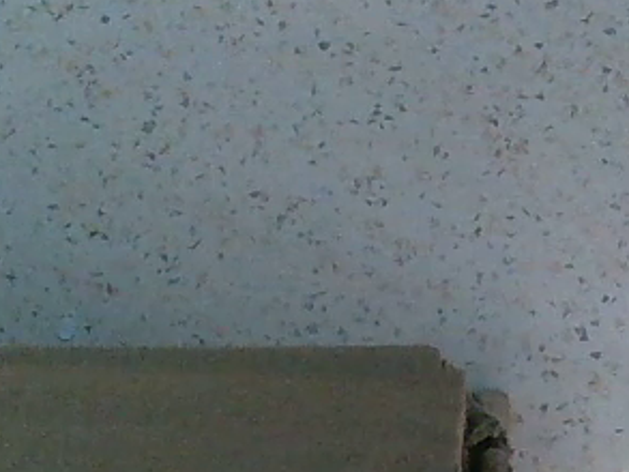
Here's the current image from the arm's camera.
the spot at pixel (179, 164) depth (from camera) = 284 millimetres
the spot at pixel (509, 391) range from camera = 250 millimetres
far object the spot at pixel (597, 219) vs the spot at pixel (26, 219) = The spot at pixel (26, 219)
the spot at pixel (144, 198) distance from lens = 285 millimetres
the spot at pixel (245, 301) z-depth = 273 millimetres
